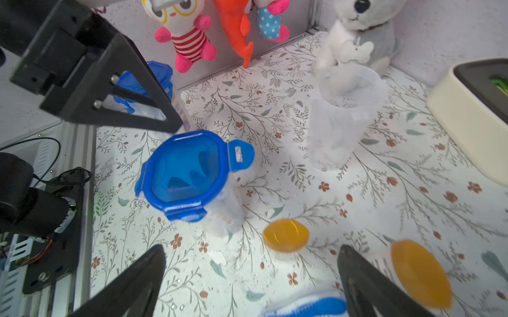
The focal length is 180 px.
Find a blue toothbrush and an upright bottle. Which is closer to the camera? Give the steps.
Blue toothbrush: at (305, 306), depth ≈ 20.7 cm
Upright bottle: at (285, 238), depth ≈ 15.2 cm
Depths: 15.2 < 20.7
Closer to the camera: upright bottle
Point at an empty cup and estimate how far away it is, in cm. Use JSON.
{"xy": [341, 115], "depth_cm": 20.0}
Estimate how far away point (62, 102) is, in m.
0.119
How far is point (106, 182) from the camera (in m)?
0.357
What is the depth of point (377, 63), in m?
0.359
